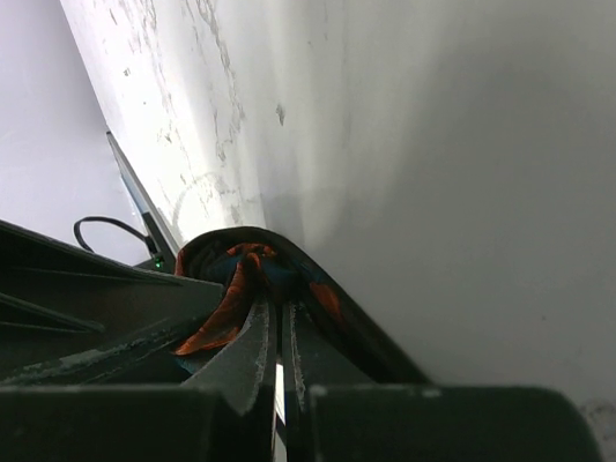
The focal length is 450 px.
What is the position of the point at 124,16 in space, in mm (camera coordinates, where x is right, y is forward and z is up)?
(-98, 236, 114)

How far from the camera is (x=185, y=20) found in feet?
0.490

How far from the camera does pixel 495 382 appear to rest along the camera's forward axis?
0.079 meters

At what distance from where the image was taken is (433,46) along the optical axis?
0.063 meters

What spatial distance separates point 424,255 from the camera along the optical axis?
0.083 m

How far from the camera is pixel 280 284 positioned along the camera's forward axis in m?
0.134

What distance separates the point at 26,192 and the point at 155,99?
21.81 inches

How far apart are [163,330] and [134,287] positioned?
2.1cm

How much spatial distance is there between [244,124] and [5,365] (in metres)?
0.092

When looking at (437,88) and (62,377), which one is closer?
(437,88)

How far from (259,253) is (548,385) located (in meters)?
0.097

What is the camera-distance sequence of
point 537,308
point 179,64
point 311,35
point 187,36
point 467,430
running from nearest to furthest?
point 467,430 → point 537,308 → point 311,35 → point 187,36 → point 179,64

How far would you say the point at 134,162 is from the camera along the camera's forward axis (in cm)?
47.2

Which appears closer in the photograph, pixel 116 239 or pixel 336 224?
pixel 336 224

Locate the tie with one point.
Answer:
[224, 314]

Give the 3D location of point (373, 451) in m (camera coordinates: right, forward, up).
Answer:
(0.005, 0.031, -0.015)

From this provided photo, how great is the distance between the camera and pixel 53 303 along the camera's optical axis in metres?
0.125

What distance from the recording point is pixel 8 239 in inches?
5.15
